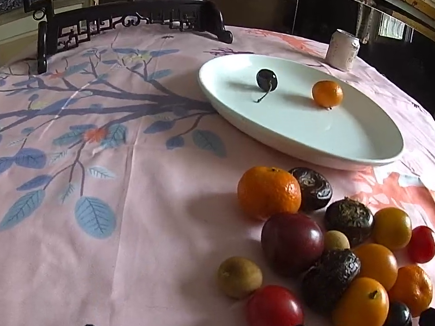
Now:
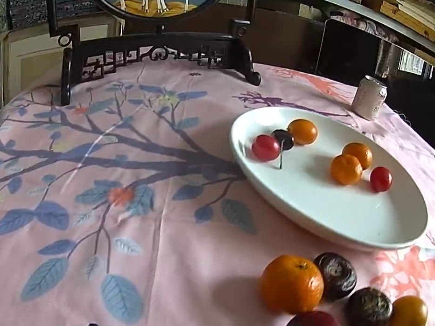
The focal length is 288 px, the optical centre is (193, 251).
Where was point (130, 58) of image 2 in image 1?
[103, 26]
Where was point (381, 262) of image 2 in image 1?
[358, 183]
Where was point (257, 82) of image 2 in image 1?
[229, 40]
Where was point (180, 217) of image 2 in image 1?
[152, 146]
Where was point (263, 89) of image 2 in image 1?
[235, 46]
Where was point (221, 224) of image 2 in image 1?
[193, 149]
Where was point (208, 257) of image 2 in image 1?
[180, 176]
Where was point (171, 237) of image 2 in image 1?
[143, 162]
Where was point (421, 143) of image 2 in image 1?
[397, 92]
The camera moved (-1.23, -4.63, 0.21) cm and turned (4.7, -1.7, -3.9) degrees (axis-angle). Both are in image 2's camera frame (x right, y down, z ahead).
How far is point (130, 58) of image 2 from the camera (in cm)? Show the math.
Match in image 1: (103, 26)
Lens distortion: too large to triangulate
Estimated depth ≈ 45.4 cm
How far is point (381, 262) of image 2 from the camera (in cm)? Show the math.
Match in image 1: (358, 183)
Lens distortion: too large to triangulate
Estimated depth ≈ 23.7 cm
